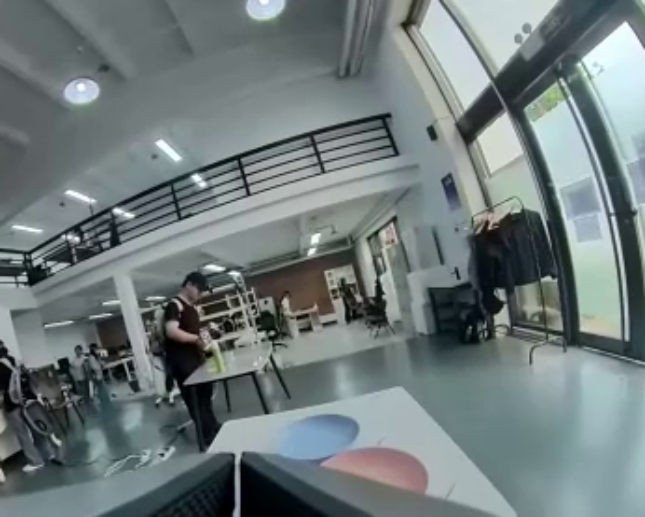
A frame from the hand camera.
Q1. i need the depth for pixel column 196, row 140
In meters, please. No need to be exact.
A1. 4.78 meters

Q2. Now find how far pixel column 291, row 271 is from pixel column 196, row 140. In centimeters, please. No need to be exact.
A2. 339 centimeters

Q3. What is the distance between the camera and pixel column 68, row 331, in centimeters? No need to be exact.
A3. 403 centimeters

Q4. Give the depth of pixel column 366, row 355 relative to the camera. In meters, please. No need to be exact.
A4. 4.17 meters

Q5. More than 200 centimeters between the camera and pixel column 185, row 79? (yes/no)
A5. Yes

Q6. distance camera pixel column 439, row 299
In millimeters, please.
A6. 4259 millimeters

